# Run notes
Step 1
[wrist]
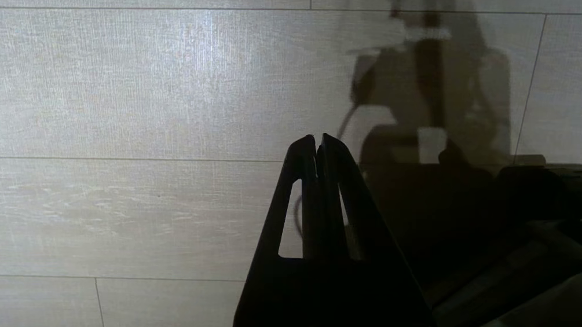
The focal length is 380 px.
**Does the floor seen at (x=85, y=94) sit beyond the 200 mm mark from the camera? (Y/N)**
Y

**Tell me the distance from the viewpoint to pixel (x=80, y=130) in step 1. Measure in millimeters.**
roughly 506 mm

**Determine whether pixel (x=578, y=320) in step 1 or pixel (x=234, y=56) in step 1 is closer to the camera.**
pixel (x=578, y=320) in step 1

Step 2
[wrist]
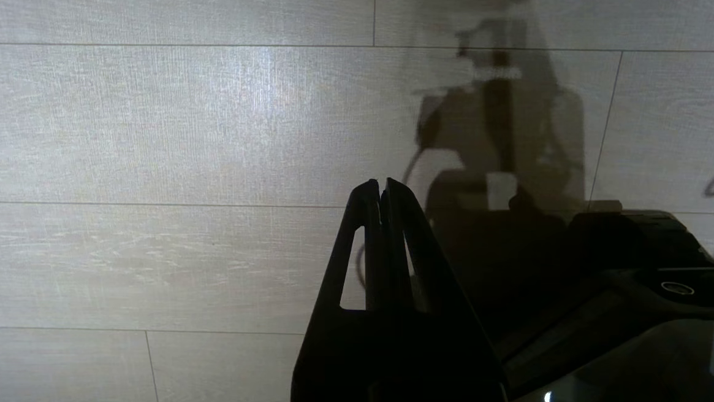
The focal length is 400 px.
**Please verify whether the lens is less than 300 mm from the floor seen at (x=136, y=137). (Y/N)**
N

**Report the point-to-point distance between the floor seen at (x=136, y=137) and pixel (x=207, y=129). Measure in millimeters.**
roughly 91 mm

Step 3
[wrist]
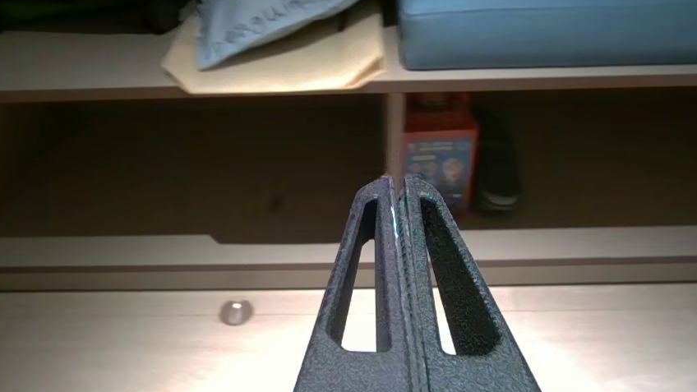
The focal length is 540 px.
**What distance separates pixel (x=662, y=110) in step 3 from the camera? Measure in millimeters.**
roughly 1221 mm

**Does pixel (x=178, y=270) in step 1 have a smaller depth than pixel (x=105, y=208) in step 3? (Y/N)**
Y

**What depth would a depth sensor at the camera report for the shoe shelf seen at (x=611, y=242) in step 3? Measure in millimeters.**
roughly 945 mm

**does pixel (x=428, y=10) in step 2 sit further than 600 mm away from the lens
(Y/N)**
N

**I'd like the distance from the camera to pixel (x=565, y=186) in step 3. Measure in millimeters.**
roughly 1051 mm

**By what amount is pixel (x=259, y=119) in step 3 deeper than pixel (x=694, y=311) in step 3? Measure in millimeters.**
roughly 340 mm

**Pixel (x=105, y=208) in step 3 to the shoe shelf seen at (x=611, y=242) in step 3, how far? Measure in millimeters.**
roughly 950 mm

